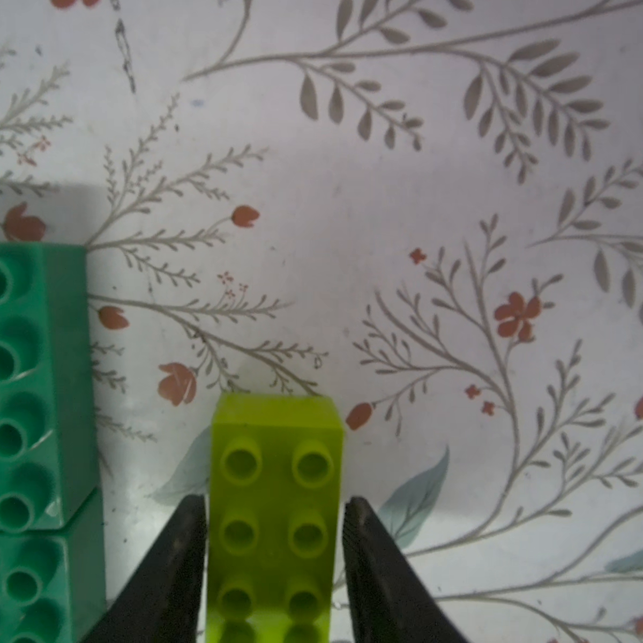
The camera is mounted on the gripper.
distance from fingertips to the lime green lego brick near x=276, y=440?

Approximately 0.027 m

